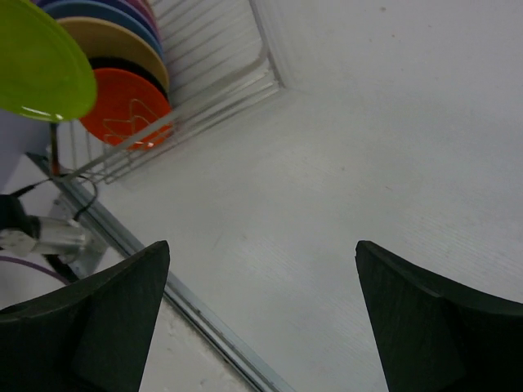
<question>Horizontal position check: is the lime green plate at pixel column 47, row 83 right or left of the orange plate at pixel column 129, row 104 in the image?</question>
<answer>left</answer>
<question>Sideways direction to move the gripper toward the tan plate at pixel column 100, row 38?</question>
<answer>left</answer>
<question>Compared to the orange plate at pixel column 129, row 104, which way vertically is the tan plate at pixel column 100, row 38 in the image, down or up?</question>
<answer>up</answer>
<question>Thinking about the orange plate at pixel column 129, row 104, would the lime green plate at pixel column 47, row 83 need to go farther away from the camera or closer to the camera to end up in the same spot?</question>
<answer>farther</answer>
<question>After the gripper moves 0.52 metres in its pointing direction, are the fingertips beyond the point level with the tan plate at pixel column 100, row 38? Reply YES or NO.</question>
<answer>YES.</answer>
